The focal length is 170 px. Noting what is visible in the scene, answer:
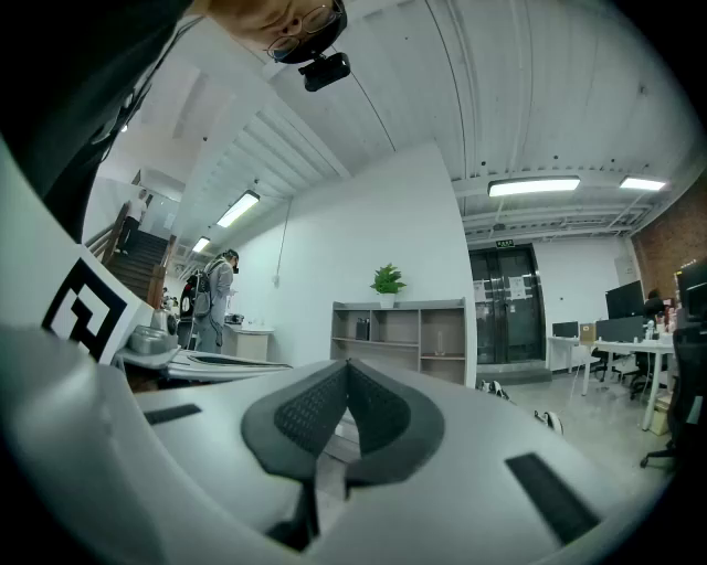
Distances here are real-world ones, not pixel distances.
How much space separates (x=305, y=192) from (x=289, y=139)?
0.77 meters

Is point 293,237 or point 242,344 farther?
point 293,237

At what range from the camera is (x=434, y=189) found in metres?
1.17

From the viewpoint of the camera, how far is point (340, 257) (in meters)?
1.48

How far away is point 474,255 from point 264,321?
4158mm

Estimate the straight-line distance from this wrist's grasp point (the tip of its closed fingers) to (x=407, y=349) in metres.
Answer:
1.06

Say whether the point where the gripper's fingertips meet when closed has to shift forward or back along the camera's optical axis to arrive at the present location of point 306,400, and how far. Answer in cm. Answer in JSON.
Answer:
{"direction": "back", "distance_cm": 3.5}

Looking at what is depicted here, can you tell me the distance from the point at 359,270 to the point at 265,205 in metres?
2.15

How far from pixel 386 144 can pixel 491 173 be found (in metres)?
1.39

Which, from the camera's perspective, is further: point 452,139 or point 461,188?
point 461,188

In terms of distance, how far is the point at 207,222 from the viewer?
8.693ft

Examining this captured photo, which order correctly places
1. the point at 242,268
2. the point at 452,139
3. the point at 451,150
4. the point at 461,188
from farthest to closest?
the point at 242,268, the point at 461,188, the point at 451,150, the point at 452,139

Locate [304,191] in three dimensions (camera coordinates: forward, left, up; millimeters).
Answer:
(2123, 672, 1230)

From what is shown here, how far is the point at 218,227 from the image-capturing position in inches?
114.43

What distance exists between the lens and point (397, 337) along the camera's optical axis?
1.07 m

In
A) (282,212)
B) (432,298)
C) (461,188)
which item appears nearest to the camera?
(432,298)

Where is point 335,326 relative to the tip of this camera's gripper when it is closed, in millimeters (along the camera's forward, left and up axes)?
(1105, 122, -294)

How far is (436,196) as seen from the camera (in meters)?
1.14

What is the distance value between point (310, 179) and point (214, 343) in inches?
84.75

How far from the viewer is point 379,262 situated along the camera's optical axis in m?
1.27

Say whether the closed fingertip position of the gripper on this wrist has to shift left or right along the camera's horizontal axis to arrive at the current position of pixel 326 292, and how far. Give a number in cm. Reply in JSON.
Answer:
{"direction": "left", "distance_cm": 22.6}

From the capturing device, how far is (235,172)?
1.68 m

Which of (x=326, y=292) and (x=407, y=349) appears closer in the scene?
(x=407, y=349)

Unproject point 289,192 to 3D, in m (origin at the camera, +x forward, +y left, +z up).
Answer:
(2.184, 0.908, 1.265)

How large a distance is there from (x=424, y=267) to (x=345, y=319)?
705 millimetres

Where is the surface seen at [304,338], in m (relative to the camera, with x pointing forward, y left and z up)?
(1.489, 0.453, -0.554)

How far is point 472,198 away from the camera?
6.434 feet
